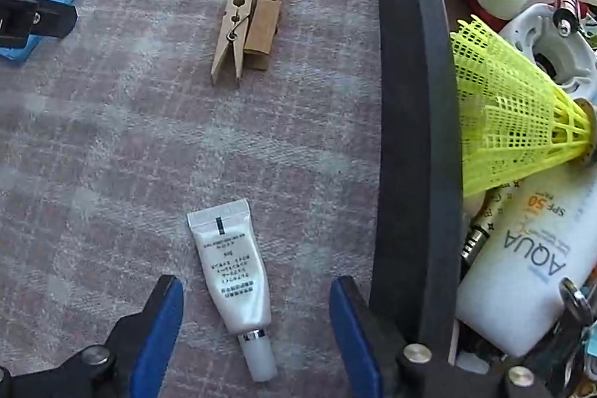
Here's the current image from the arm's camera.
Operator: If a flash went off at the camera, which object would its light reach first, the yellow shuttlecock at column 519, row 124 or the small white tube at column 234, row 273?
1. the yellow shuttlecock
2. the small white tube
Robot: 1.
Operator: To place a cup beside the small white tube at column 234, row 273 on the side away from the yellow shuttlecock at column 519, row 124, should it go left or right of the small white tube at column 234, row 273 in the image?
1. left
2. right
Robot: 1.
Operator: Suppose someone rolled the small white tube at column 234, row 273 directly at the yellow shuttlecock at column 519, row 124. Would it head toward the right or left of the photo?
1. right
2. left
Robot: 1.
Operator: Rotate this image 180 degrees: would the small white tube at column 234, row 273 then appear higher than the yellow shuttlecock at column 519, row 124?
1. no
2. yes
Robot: 2.
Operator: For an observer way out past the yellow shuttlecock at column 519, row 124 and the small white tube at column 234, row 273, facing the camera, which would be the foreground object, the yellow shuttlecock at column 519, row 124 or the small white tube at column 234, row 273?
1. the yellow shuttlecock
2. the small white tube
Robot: 2.
